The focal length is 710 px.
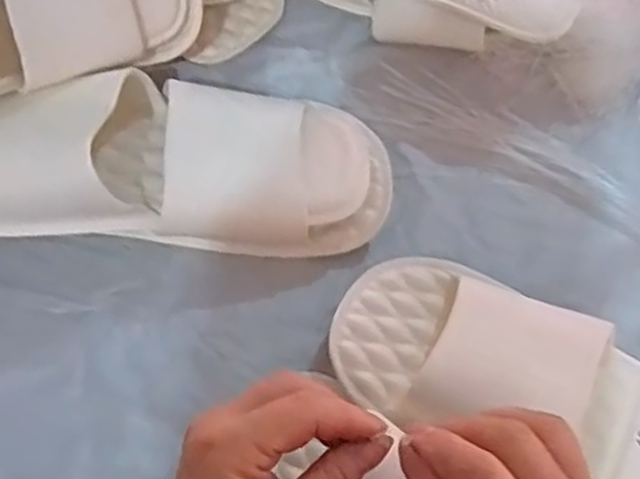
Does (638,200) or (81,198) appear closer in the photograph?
(81,198)

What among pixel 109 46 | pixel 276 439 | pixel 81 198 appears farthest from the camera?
pixel 109 46

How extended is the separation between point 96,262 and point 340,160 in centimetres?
16.1

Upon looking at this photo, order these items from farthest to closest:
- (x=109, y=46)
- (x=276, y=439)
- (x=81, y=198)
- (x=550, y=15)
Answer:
(x=550, y=15)
(x=109, y=46)
(x=81, y=198)
(x=276, y=439)

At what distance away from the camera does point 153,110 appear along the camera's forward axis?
0.463 metres

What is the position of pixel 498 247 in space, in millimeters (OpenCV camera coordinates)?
(113, 7, 465)

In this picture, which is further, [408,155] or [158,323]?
[408,155]

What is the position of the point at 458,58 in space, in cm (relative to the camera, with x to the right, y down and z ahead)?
(9.5, -12.2, 52.2)

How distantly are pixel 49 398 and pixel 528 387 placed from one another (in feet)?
0.863

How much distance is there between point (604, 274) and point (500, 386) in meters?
0.140

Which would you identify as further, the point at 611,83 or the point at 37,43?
the point at 611,83

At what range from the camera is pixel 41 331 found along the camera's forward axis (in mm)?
409

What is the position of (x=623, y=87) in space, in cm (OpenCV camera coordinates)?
(20.9, -10.2, 52.2)

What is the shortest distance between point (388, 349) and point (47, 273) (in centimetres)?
20.9

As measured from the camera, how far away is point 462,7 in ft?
1.624

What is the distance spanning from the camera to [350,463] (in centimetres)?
29.1

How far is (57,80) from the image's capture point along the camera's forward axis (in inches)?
16.77

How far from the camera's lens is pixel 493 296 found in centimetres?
40.3

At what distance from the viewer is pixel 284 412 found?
278 mm

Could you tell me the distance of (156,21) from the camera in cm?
45.3

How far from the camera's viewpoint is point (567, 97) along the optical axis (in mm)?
511

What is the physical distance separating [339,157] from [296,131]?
0.030 m

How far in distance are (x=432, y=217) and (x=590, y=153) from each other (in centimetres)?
12.1
